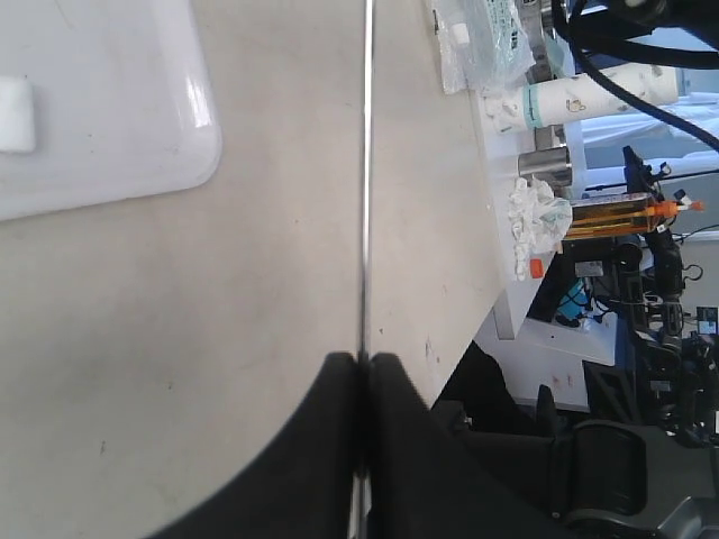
How far away from the viewer does the spot at pixel x=132, y=177 sit, in centimeters? Answer: The depth is 24.2 centimeters.
The spot at pixel x=62, y=320 is how far from the camera, in centimeters? Answer: Approximately 21.2 centimeters.
Please tell me the depth of the spot at pixel x=202, y=73 as seen from the camera. (in centimeters) Answer: It's about 28.3 centimeters away.
